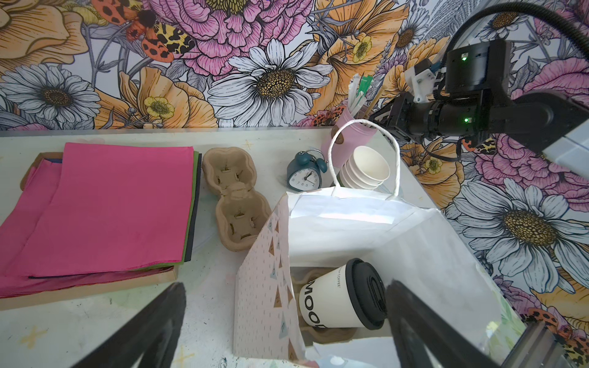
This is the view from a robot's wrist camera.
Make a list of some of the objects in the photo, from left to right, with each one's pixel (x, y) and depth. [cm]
cardboard box: [42, 156], 33.5 cm
pink paper sheet: [111, 208], 32.8 cm
cardboard cup holder: [241, 212], 43.1 cm
teal alarm clock: [303, 172], 49.5 cm
white coffee cup: [352, 294], 27.7 cm
pink pencil holder: [355, 135], 54.7 cm
white paper gift bag: [411, 245], 28.2 cm

